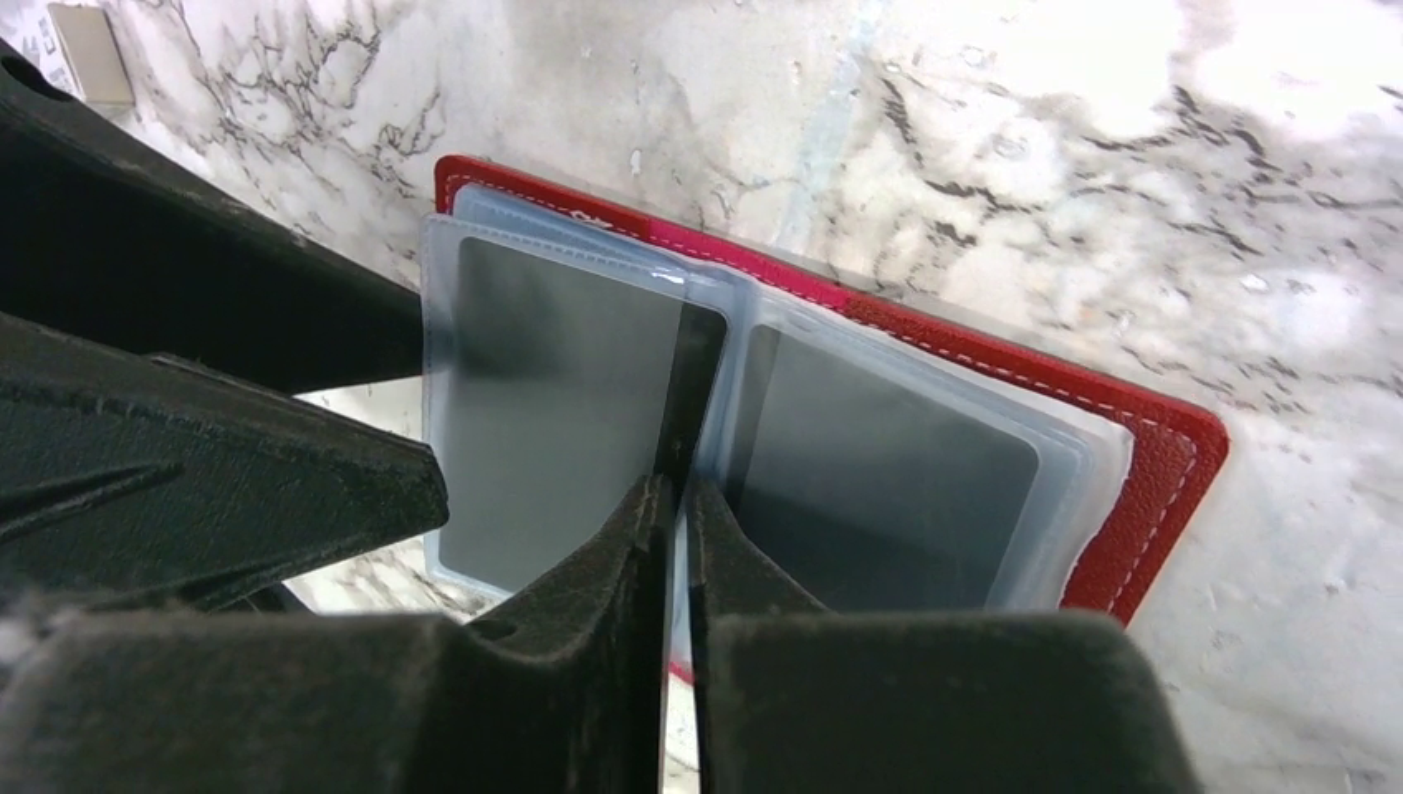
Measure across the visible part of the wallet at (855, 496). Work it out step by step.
True size ≈ 14.2 cm
Opposite edges: (425, 356), (1145, 591)
Size in the image = √((1145 - 425)² + (591 - 356)²) = 757 px
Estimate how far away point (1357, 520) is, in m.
0.10
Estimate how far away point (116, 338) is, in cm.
13.1
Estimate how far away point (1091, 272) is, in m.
0.10
